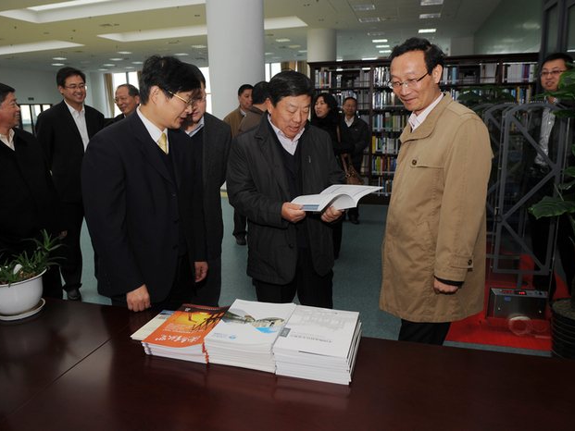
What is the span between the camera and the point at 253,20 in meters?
6.07

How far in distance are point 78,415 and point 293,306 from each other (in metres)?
0.68

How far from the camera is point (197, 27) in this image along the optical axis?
41.3ft

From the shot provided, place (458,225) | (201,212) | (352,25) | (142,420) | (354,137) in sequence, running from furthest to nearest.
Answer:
(352,25), (354,137), (201,212), (458,225), (142,420)

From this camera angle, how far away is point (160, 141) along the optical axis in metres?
1.70

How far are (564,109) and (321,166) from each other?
5.31 ft

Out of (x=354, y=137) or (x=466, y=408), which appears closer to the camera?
(x=466, y=408)

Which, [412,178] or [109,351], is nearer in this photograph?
[109,351]

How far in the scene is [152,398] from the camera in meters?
1.05

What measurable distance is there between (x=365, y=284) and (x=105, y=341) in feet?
9.00

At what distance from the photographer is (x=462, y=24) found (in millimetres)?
12167

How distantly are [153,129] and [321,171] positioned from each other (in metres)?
0.86

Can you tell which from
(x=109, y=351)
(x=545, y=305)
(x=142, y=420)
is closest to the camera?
(x=142, y=420)

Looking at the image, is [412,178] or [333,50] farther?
[333,50]

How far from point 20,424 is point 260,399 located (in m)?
0.56

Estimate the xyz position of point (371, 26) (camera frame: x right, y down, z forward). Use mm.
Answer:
(2388, -5382, 12190)

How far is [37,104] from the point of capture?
20.2m

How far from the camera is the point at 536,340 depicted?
9.43 feet

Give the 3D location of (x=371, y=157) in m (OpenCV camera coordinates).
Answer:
(1.42, -0.98, 7.23)

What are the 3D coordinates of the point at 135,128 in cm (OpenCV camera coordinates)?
(-58, -33, 160)

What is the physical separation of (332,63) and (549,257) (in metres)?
5.01

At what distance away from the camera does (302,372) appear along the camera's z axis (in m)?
1.13

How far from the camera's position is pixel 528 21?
7087mm
